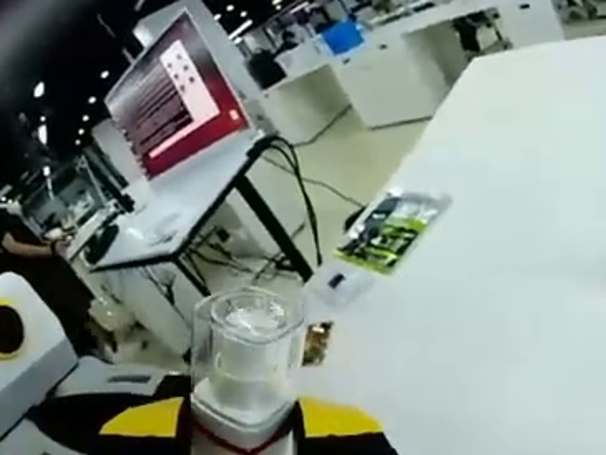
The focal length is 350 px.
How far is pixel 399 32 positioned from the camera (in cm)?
242.5

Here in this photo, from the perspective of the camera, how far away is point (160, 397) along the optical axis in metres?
0.131

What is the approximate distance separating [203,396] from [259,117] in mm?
4339

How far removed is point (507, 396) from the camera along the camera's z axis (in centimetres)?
22.2

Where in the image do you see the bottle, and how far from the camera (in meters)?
(244, 347), 0.082 meters

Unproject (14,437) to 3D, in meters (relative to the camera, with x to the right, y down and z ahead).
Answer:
(-0.120, 0.091, 0.092)

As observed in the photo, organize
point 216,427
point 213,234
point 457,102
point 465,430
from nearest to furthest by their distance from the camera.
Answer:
point 216,427
point 465,430
point 457,102
point 213,234

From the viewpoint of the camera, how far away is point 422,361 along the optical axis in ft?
0.971

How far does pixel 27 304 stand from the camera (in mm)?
122

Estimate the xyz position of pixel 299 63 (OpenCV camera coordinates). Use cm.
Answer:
(1.9, -162.7, 324.2)

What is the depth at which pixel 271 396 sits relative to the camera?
0.286 ft

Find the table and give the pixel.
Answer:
(537, 356)

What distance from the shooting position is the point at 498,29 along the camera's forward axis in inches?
110.54

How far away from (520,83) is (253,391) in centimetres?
83.5

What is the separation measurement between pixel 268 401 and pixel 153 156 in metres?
0.683

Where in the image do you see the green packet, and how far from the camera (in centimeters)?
[390,231], 48.2 centimeters

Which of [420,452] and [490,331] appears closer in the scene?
[420,452]

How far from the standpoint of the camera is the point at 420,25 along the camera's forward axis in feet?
7.232

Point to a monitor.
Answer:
[171, 90]

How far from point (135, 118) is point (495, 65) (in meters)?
0.924

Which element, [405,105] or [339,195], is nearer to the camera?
[339,195]
